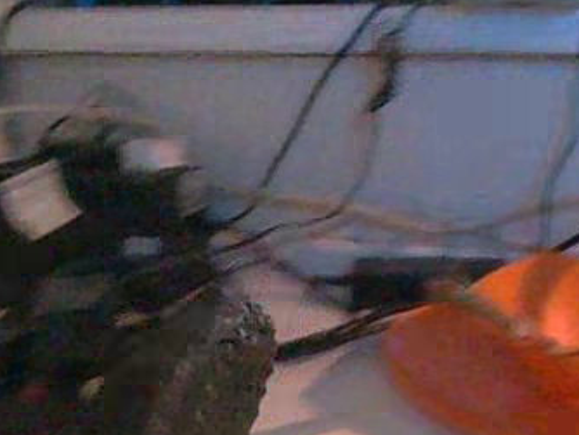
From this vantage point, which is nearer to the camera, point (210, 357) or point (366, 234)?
point (210, 357)

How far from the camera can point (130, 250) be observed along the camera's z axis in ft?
1.832

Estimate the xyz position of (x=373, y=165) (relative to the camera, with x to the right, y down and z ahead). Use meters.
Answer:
(0.071, -0.043, 0.591)

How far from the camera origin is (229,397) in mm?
85

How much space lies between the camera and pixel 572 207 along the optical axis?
532 millimetres

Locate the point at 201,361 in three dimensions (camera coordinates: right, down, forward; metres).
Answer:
(-0.010, 0.016, 0.079)

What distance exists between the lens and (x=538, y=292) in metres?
0.445

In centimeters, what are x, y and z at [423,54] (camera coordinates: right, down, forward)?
(10.7, -12.9, 55.7)

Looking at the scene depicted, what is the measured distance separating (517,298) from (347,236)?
20.1 cm

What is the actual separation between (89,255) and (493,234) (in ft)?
1.043

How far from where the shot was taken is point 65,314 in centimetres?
37.7

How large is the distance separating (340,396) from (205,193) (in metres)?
0.262

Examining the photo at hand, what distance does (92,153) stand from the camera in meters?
0.583

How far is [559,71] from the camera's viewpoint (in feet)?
1.707

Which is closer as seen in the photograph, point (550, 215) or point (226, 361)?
point (226, 361)

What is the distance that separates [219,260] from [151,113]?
148mm

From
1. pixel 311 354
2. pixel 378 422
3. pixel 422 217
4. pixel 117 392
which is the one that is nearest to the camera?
pixel 117 392

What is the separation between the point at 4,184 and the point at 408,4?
327mm

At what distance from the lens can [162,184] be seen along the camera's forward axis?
57.0cm

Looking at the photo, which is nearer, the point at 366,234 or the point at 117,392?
the point at 117,392

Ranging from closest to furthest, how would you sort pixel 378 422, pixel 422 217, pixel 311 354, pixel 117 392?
pixel 117 392 < pixel 378 422 < pixel 311 354 < pixel 422 217

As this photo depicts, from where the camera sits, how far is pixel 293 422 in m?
0.386

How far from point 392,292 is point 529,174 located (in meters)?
0.144
